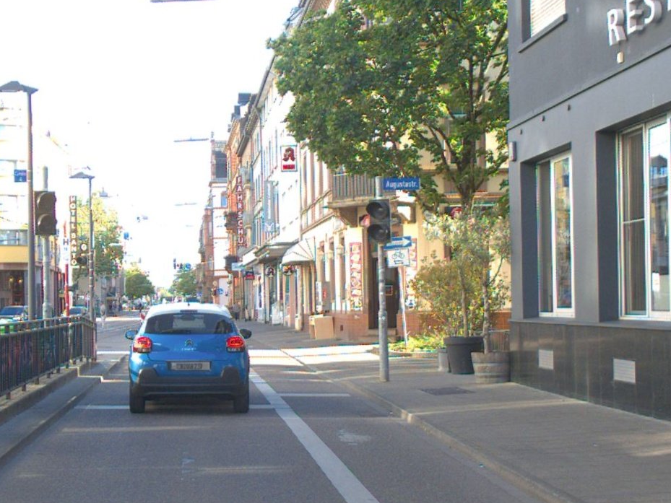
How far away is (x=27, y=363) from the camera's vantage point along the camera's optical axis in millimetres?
16112

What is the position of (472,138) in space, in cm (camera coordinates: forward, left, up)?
(3038, -344, 274)

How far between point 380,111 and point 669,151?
14.7 metres

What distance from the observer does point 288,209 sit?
191ft

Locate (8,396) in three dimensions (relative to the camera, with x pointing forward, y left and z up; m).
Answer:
(14.92, 4.28, -1.81)

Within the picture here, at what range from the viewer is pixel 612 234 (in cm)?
1546

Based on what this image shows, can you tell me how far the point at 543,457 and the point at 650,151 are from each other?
17.4 ft

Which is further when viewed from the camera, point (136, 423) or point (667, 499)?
point (136, 423)

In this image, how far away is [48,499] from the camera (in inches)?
349

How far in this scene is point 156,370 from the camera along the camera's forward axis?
15.3 metres

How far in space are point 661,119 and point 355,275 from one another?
77.5 feet

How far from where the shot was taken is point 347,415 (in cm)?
1553

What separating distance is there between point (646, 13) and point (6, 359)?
28.4ft

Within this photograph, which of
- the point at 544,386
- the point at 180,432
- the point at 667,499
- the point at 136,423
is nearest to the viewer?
the point at 667,499

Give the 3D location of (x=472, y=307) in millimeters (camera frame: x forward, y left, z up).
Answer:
(24395, -2792, -1104)

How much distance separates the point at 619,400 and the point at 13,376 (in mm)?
7670

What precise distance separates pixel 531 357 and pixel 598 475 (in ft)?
30.5

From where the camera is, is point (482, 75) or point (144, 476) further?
point (482, 75)

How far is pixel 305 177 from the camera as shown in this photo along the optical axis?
51.0 metres

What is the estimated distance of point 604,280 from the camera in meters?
15.4

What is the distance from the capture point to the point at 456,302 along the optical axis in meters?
23.7

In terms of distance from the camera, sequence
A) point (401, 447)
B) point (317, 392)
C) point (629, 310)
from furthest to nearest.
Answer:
point (317, 392)
point (629, 310)
point (401, 447)

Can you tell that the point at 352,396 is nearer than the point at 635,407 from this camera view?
No
